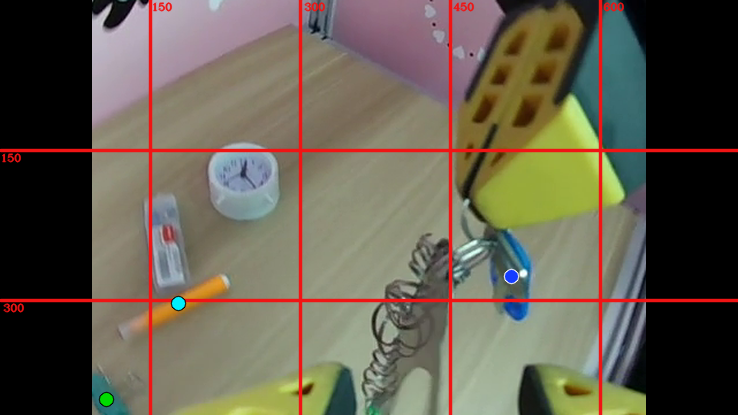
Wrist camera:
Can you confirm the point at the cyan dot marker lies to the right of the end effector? No.
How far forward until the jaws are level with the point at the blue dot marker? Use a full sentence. The approach depth from the fingertips to the point at the blue dot marker is about 1.9 inches.
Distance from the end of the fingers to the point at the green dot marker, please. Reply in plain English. Straight-line range from the fingertips to the point at the green dot marker: 16.1 inches.
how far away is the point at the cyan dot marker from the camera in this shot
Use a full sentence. Relative to the camera, the point at the cyan dot marker sits at a depth of 15.9 inches.
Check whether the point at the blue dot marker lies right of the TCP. Yes.
